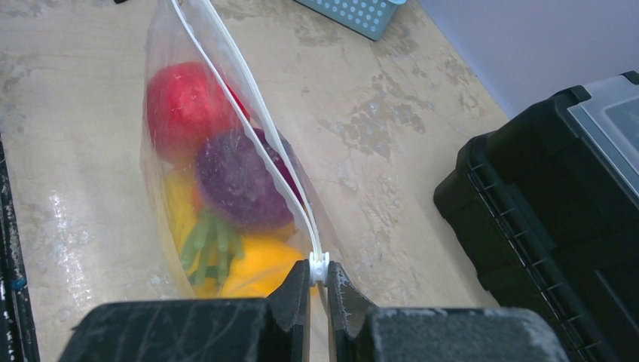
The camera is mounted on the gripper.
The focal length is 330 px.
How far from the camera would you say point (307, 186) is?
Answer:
Maybe 42.0 cm.
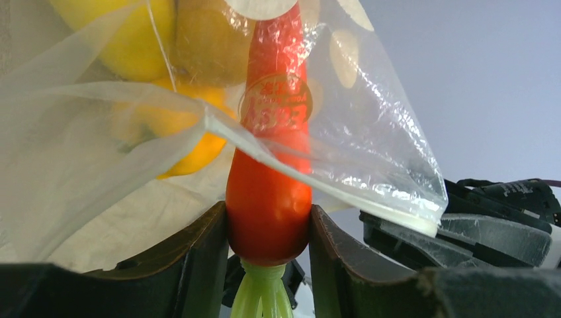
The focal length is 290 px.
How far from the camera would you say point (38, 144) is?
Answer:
Maybe 18.6 cm.
